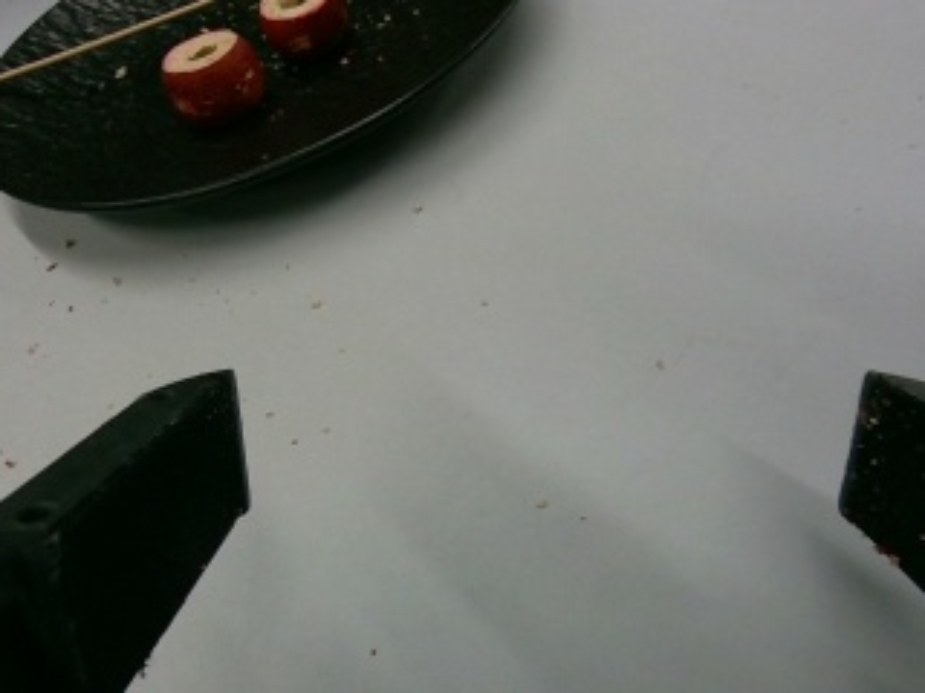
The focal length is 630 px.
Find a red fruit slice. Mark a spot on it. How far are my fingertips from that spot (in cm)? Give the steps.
Where the fingertips would meet: pixel (533, 394), depth ~ 11.2 cm
Red fruit slice: pixel (212, 64), depth ~ 19.0 cm
Ahead = object depth - fingertip depth = 19.0 - 11.2 = 7.8 cm
Right of the fingertips ~ -9.1 cm
Down from the fingertips ~ -9.4 cm
Total distance = sqrt(ahead**2 + right**2 + down**2) = sqrt(7.8**2 + (-9.1)**2 + (-9.4)**2) = 15.2 cm
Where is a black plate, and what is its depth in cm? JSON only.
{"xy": [82, 142], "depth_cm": 20.8}
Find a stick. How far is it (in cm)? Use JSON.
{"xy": [73, 50], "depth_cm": 24.4}
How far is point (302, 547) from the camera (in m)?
0.124
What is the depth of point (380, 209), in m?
0.178
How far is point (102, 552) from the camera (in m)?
0.062
